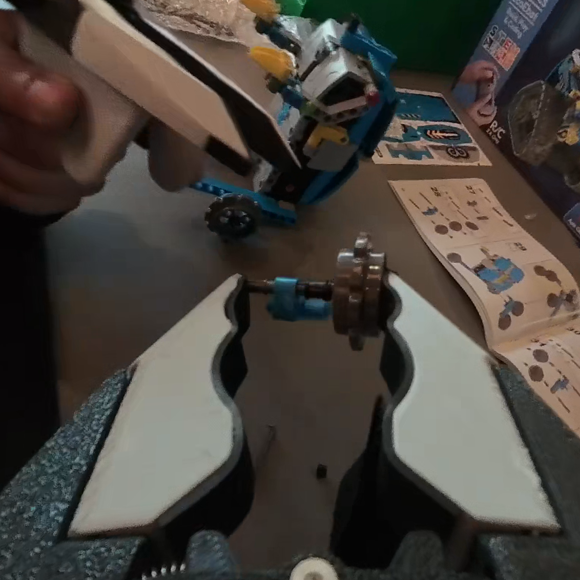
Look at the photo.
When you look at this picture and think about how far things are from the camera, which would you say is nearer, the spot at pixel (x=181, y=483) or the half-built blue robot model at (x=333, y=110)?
The spot at pixel (x=181, y=483)

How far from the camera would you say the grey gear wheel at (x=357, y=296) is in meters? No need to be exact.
About 0.13 m

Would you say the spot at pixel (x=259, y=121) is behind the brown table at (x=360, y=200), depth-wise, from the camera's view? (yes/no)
No

